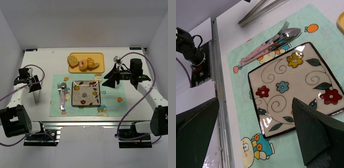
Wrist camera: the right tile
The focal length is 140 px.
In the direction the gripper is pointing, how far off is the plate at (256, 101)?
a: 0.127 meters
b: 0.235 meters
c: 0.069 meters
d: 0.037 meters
a
